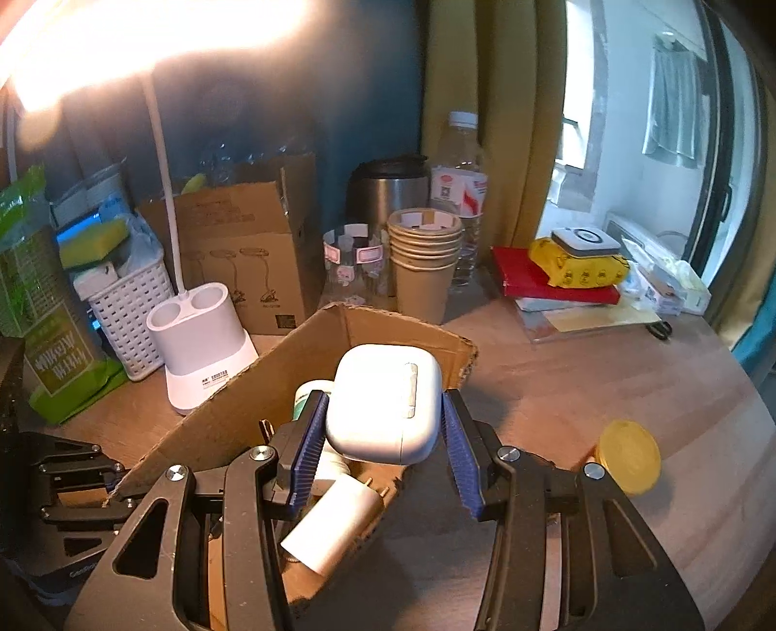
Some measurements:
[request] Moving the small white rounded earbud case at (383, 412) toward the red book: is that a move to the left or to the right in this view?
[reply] Right
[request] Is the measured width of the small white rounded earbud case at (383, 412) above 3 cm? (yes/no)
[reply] Yes
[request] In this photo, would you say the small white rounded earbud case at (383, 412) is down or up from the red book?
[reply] Down
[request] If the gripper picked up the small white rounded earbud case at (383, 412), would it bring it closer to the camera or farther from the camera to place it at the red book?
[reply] Farther
